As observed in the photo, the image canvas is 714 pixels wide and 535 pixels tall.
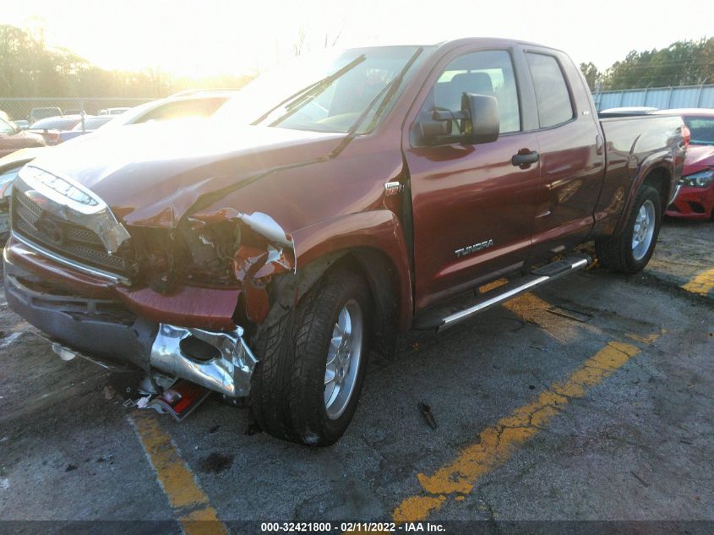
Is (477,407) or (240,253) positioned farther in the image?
(477,407)

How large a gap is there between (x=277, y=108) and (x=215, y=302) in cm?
162

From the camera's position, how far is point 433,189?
306cm

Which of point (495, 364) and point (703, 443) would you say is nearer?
point (703, 443)

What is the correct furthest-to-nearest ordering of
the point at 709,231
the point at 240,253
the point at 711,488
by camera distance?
the point at 709,231 > the point at 711,488 > the point at 240,253

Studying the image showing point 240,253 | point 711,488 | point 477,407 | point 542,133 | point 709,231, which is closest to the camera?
point 240,253

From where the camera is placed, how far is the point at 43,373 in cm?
353

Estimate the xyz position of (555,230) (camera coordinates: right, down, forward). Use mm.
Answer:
(1504, -282, 4266)

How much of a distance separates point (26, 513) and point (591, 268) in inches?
216

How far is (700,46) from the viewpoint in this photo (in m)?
41.5

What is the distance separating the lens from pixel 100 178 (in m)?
2.44

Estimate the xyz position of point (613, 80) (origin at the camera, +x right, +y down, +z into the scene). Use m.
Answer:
(20.13, -14.69, 44.28)

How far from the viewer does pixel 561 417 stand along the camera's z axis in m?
3.19

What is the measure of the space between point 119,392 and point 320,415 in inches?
43.9

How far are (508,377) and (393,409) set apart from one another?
88 cm

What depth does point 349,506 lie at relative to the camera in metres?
2.47

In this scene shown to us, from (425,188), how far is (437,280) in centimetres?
56

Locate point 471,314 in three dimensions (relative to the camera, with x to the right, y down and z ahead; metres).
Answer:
(0.69, 0.29, 3.40)

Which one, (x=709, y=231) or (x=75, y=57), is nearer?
(x=709, y=231)

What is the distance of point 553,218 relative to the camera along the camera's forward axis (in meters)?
4.16

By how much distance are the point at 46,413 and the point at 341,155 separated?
2151 mm

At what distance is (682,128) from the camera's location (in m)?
5.89

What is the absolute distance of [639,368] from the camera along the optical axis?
12.5 ft
